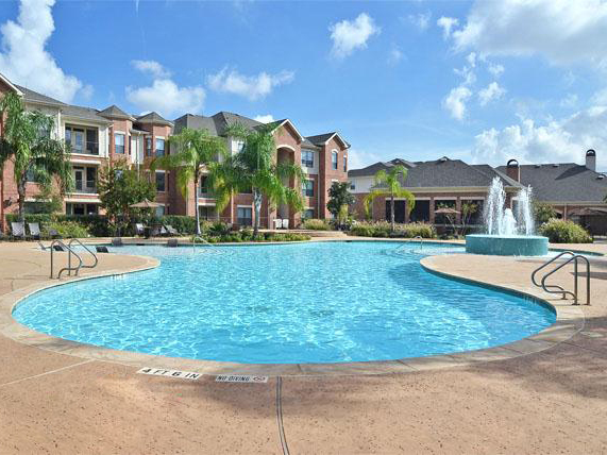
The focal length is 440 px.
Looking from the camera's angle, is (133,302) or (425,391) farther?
(133,302)

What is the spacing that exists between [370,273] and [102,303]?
873 cm

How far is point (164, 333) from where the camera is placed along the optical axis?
830cm

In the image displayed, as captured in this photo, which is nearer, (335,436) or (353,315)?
(335,436)

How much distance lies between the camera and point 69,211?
118 ft

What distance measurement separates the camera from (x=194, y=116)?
146 ft

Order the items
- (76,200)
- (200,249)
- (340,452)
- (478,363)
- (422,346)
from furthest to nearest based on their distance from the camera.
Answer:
(76,200), (200,249), (422,346), (478,363), (340,452)

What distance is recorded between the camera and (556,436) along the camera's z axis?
3591 millimetres

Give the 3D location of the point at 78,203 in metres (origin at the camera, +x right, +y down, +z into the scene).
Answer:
(-18.69, -1.99, 36.57)

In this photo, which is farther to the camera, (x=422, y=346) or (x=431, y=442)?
(x=422, y=346)

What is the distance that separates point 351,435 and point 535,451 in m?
1.39

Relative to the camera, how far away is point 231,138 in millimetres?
42145

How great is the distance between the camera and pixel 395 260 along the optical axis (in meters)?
19.4

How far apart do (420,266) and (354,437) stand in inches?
553

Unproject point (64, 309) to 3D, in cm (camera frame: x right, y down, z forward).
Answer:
(-529, 182, 975)

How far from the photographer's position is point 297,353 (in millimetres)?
7277

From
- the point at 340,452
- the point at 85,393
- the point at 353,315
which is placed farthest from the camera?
the point at 353,315

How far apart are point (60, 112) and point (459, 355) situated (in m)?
37.0

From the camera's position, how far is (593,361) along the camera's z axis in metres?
5.41

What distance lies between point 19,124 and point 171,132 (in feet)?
54.5

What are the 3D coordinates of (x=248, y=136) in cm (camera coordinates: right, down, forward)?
(-373, -613, 2979)

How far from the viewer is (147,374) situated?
493 centimetres

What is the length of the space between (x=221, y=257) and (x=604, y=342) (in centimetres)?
1581
